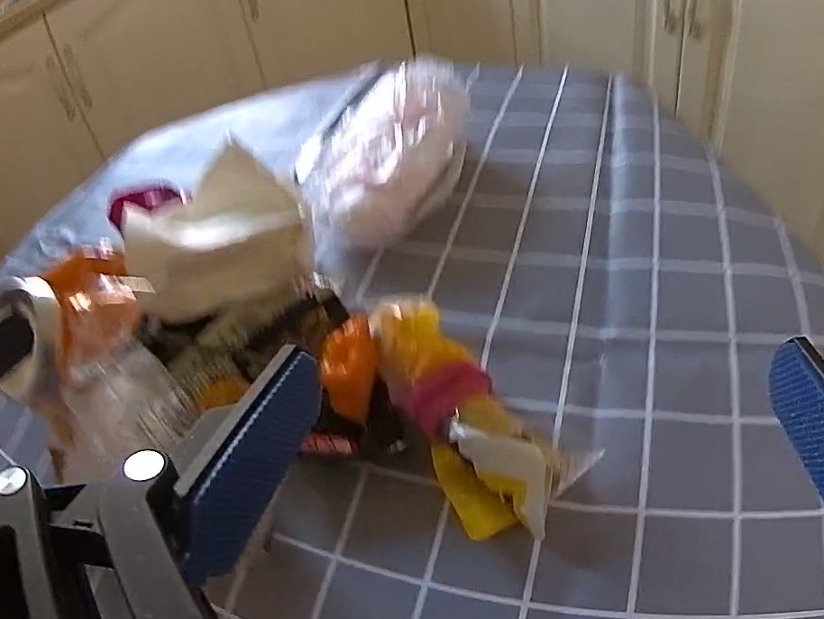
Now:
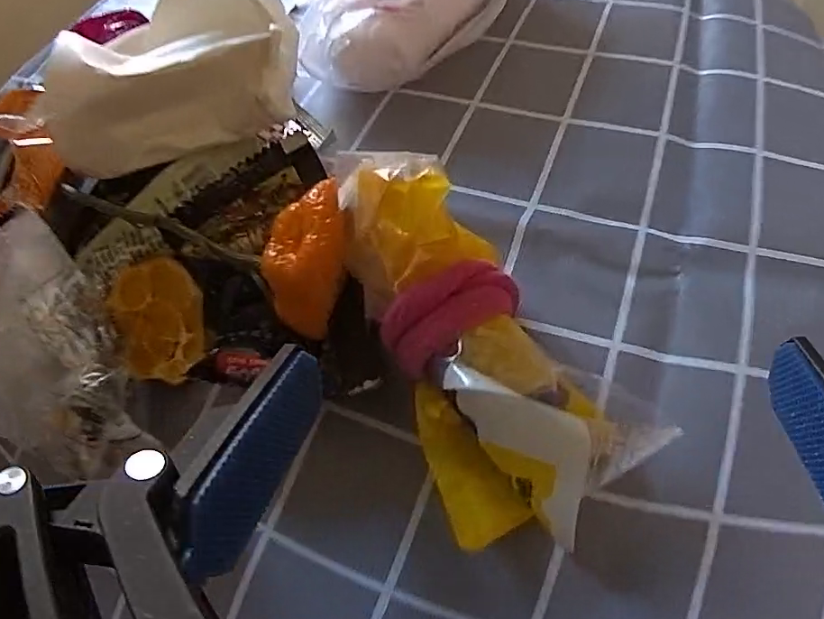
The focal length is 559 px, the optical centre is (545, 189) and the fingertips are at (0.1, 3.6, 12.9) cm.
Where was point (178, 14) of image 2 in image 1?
[217, 197]
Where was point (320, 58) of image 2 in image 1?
[327, 224]
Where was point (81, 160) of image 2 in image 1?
[159, 309]
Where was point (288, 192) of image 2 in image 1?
[322, 326]
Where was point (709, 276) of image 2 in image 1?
[623, 355]
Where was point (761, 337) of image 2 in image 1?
[661, 393]
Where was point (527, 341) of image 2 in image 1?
[501, 409]
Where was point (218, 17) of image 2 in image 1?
[250, 199]
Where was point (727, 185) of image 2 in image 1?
[634, 289]
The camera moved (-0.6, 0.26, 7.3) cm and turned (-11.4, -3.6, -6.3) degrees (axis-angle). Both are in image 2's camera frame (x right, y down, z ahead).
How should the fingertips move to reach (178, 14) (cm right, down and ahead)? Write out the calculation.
Same point in image 1: (217, 197)
Lens distortion: too large to triangulate
Estimated depth ~ 15.1 cm
Right of the camera ~ -12.3 cm
Down from the camera ~ -5.9 cm
From the fingertips = (right, down, depth) - fingertips = (-12.3, -5.9, 15.1) - (0.1, 3.6, 12.9) = (-12.4, -9.5, 2.2) cm
Would the fingertips close on that exact spot? no
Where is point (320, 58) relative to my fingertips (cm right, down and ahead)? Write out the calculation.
Same point in image 1: (327, 224)
Lens distortion: significant, but it mostly cancels in the depth
Without the rotation = (327, 224) rotated by (11.4, 3.6, 6.3) degrees = (368, 91)
Shift in x = 368 - 320 = 48 px
Pixels from centre = 368 - 545 = -177 px
Depth = (focal length * move right - pixels from centre * move ahead) / shift = (559 * (-0.6) - (-177) * 7.3) / 48 = (-335.4 - (-1292.1)) / 48 = 956.7 / 48 = 19.9 cm
Right of the camera ~ -8.7 cm
Down from the camera ~ -5.1 cm
From the fingertips = (right, down, depth) - fingertips = (-8.7, -5.1, 19.9) - (0.1, 3.6, 12.9) = (-8.8, -8.7, 7.0) cm
Would the fingertips close on that exact spot? no
